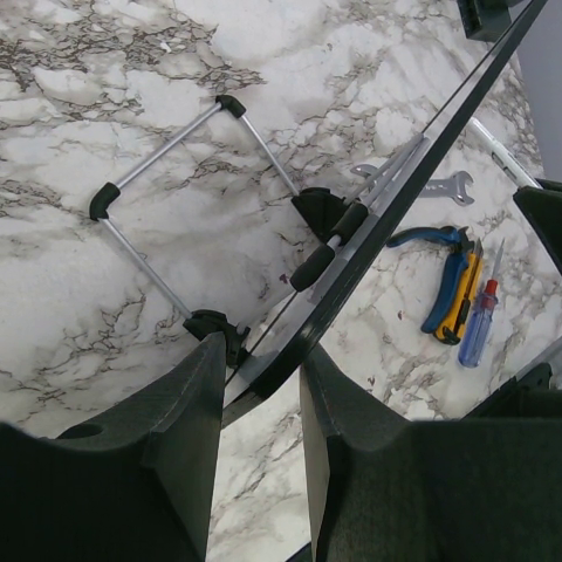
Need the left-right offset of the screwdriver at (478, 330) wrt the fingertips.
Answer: Around 23.3 centimeters right.
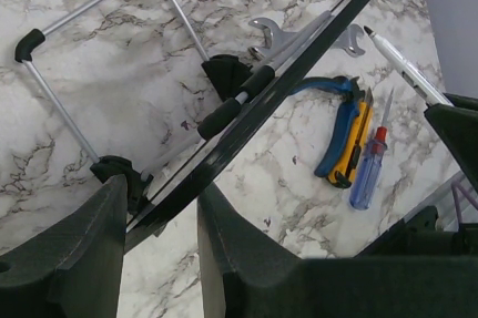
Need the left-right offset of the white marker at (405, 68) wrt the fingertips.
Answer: Around 15.1 centimeters right.
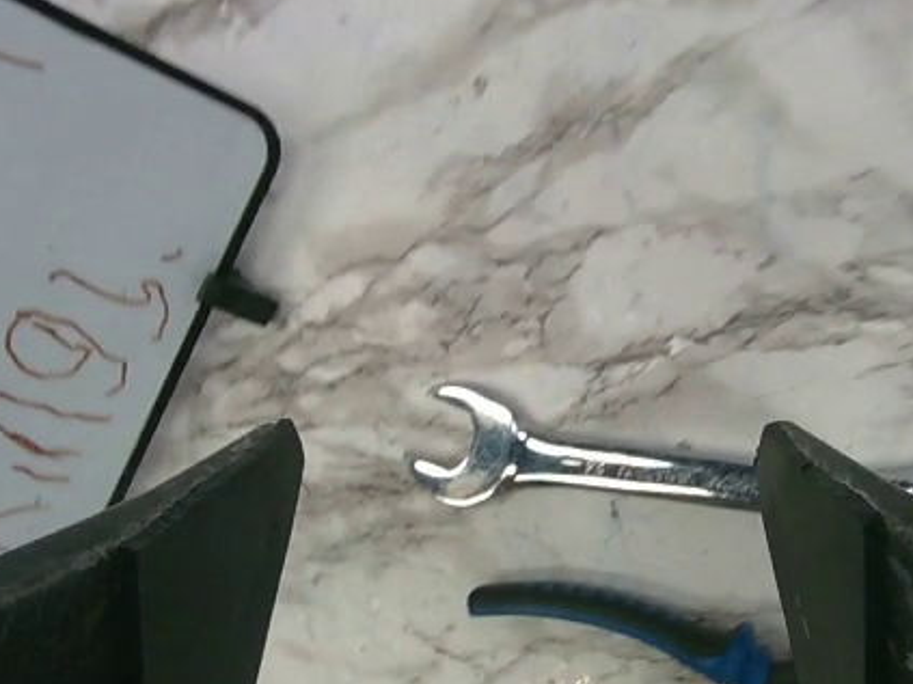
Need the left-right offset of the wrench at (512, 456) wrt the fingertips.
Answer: Around 1.1 centimeters left.
